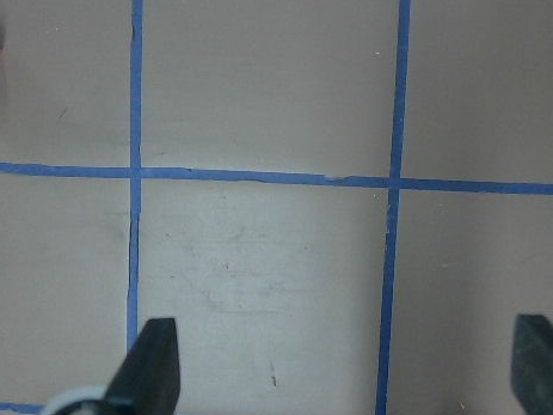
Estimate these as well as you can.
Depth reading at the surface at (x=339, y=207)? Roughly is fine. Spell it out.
five hundred ten millimetres

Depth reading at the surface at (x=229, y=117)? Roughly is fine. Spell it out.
five hundred ten millimetres

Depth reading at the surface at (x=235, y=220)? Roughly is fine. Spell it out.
five hundred twenty-one millimetres

